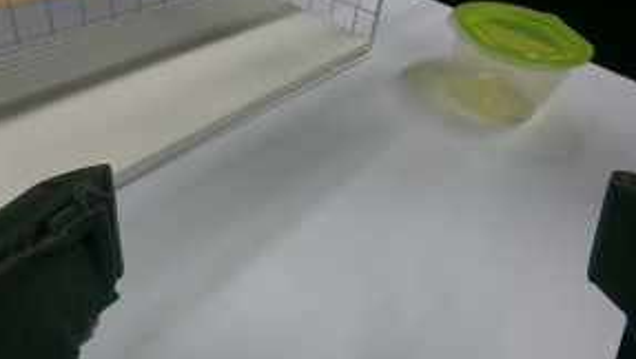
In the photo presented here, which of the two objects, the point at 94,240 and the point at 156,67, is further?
the point at 156,67

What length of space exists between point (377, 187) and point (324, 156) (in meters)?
0.041

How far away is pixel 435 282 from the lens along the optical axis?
0.833ft

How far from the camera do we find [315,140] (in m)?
0.328

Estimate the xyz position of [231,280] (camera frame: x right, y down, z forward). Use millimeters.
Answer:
(-42, 49, 236)

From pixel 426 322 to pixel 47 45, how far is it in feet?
1.032

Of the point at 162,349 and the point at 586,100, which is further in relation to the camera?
the point at 586,100

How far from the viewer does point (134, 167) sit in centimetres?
26.7

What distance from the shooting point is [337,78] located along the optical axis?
15.57 inches

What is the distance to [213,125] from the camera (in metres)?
0.306

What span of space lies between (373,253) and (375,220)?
1.00 inches

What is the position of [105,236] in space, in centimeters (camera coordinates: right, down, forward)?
(-3.7, 1.0, 8.2)

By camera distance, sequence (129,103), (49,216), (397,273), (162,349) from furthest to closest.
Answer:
1. (129,103)
2. (397,273)
3. (162,349)
4. (49,216)

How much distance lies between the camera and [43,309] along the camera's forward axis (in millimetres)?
68

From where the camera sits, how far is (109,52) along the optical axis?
34.5 centimetres

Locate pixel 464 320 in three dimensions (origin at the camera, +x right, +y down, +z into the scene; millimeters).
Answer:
(72, 69, 240)

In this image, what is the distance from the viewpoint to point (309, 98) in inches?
14.41

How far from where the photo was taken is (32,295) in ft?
0.213

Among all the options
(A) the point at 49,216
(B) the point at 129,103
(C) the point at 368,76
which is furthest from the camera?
(C) the point at 368,76

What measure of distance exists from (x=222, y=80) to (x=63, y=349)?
286 millimetres

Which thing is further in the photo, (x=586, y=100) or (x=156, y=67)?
(x=586, y=100)

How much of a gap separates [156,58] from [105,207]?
29.3 cm

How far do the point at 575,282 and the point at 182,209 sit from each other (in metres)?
0.221
